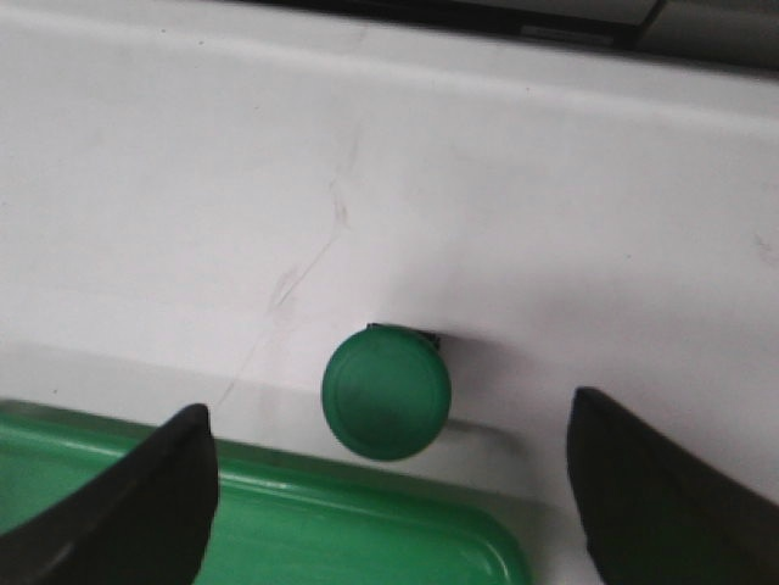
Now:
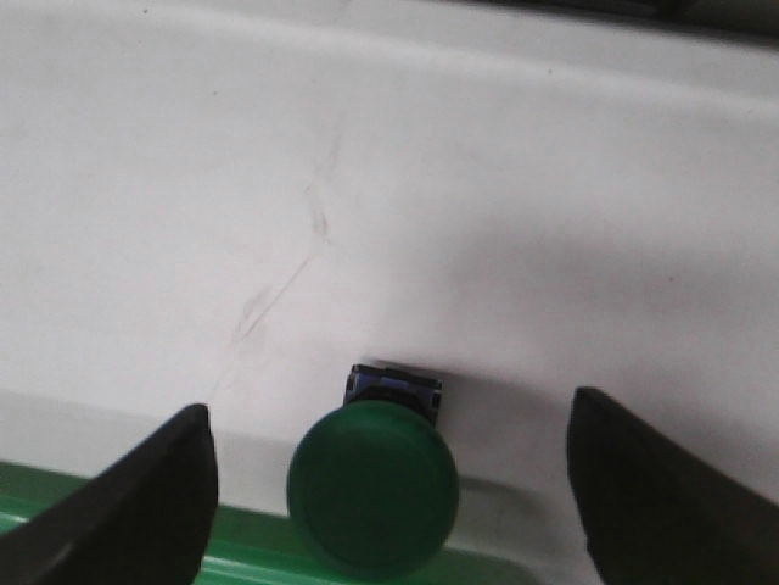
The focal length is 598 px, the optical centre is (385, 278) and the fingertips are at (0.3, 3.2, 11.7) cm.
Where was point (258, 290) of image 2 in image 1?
[289, 267]
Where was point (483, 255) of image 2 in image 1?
[475, 238]
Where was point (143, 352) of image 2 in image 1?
[193, 319]
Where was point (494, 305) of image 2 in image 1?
[484, 279]
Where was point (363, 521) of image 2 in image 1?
[378, 412]
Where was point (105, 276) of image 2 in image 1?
[162, 257]
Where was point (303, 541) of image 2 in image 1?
[334, 428]
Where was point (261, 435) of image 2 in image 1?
[291, 387]
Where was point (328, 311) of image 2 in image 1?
[346, 284]
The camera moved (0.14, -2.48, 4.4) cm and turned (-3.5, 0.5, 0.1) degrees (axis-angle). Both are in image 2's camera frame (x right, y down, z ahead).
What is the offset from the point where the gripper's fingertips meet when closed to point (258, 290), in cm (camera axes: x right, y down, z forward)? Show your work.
Match in image 1: (289, 267)
Lens distortion: small
With the camera's turn undone = (289, 267) rotated by (3.5, -0.5, -0.1) degrees = (283, 231)
Shift in y = 231 − 290 = -59 px
Pixels from centre = 231 − 278 = -47 px
Depth = (focal length × move down − pixels from centre × move ahead) / shift = (598 × (-2.48) − (-47) × 4.4) / (-59) = (-1483.04 − (-206.8)) / (-59) = -1276.24 / (-59) = 21.6 cm
Right of the camera = (x − centre x) × depth / focal length = (258 − 385) × 21.6 / 598 = -4.6 cm
Down from the camera = (y − centre y) × depth / focal length = (290 − 278) × 21.6 / 598 = 0.4 cm
Offset = (right, down, depth) − fingertips = (-4.6, 0.4, 21.6) − (0.3, 3.2, 11.7) = (-4.9, -2.8, 9.9) cm
Between the fingers? no
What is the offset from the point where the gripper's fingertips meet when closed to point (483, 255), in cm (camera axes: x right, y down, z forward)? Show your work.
Match in image 1: (475, 238)
Lens distortion: small
With the camera's turn undone = (475, 238) rotated by (3.5, -0.5, -0.1) degrees = (470, 201)
Shift in y = 201 − 255 = -54 px
Pixels from centre = 201 − 278 = -77 px
Depth = (focal length × move down − pixels from centre × move ahead) / shift = (598 × (-2.48) − (-77) × 4.4) / (-54) = (-1483.04 − (-338.8)) / (-54) = -1144.24 / (-54) = 21.2 cm
Right of the camera = (x − centre x) × depth / focal length = (483 − 385) × 21.2 / 598 = 3.5 cm
Down from the camera = (y − centre y) × depth / focal length = (255 − 278) × 21.2 / 598 = -0.8 cm
Offset = (right, down, depth) − fingertips = (3.5, -0.8, 21.2) − (0.3, 3.2, 11.7) = (3.2, -4.0, 9.5) cm
Between the fingers? no
